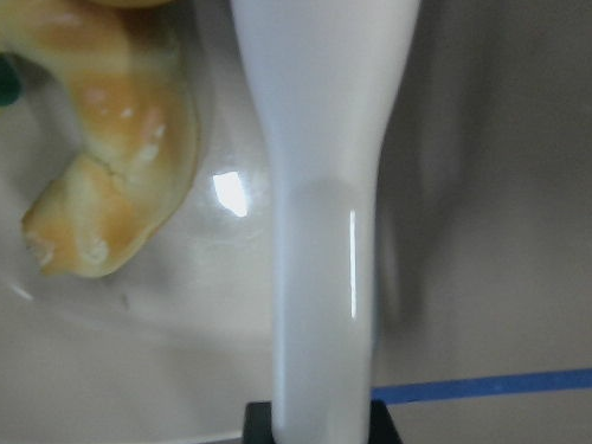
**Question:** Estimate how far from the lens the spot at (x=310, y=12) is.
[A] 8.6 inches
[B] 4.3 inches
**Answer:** B

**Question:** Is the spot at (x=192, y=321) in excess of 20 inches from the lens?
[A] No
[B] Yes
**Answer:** A

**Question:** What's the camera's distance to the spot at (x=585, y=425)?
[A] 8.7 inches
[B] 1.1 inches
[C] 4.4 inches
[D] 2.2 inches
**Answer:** A

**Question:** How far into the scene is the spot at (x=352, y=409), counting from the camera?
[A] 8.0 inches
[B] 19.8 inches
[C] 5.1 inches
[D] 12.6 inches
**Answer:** C

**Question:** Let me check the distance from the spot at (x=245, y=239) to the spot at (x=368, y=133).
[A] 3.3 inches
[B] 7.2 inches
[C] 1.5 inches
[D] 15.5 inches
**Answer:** A

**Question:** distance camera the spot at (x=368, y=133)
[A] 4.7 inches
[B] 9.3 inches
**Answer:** A

